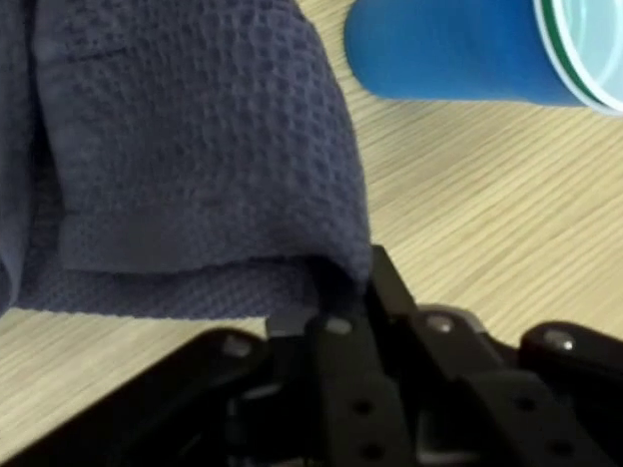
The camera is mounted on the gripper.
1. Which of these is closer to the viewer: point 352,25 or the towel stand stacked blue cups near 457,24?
the towel stand stacked blue cups near 457,24
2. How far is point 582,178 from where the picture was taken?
463 mm
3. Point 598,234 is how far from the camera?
474 mm
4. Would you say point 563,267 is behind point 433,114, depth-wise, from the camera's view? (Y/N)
Y
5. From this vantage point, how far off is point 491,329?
422 mm
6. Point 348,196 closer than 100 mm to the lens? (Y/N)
N
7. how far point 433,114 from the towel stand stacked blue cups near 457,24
106 mm
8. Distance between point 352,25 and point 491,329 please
186 mm
